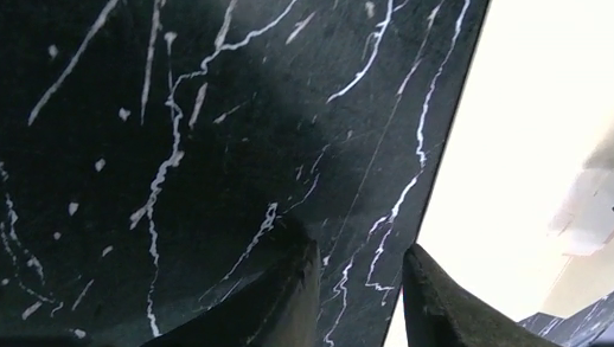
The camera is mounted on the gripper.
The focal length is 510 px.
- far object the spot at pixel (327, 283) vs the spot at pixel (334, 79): the spot at pixel (327, 283)
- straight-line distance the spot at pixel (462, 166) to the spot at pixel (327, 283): 60 mm
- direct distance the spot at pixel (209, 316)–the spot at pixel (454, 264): 135 mm
